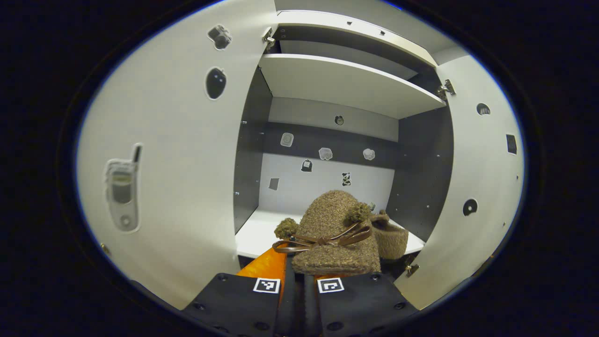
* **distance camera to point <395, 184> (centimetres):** 49.0
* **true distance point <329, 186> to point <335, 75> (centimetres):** 39.6
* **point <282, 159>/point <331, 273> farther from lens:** point <282, 159>
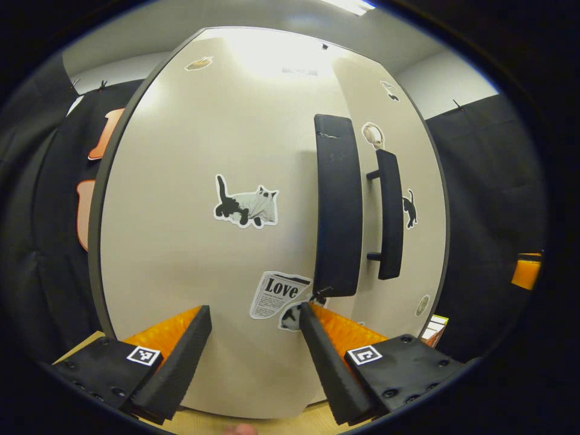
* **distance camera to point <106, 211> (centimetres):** 12.0
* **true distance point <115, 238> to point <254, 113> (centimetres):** 19.7
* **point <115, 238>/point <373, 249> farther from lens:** point <373, 249>
